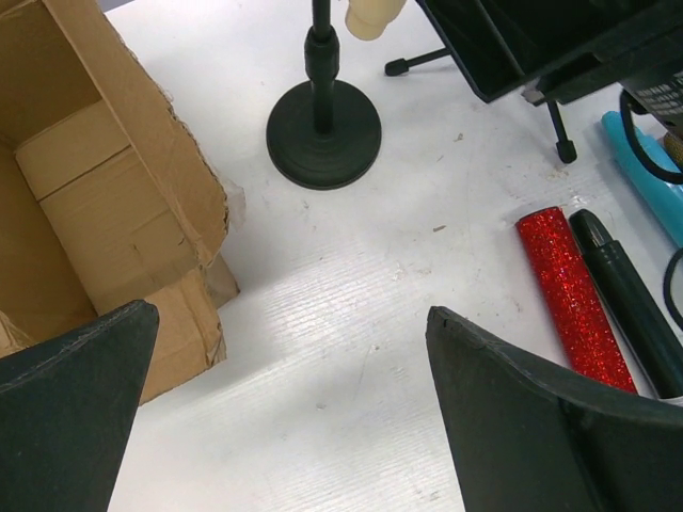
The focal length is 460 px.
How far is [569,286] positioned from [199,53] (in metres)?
0.414

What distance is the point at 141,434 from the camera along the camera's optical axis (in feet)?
1.302

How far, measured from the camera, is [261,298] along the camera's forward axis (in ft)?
1.384

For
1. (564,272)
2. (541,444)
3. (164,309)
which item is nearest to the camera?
(541,444)

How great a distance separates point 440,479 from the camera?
0.398 m

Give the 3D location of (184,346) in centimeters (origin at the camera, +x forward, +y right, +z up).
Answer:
(26.8, -9.4, -5.4)

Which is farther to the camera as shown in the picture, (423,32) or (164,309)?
(423,32)

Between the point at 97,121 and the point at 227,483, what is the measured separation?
366 mm

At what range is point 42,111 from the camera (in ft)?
1.354

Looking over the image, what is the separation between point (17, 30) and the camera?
331mm

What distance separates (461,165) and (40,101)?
0.397 meters

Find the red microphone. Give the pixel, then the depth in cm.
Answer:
(575, 293), 39.6 cm

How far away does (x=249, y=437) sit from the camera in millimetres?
399

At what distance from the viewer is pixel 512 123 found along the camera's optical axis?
45.9cm

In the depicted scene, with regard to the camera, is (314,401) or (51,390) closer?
(51,390)

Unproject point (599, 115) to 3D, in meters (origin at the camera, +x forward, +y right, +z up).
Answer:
(0.462, 0.246, 0.134)

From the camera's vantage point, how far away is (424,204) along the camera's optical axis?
442 millimetres

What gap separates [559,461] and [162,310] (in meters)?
0.251
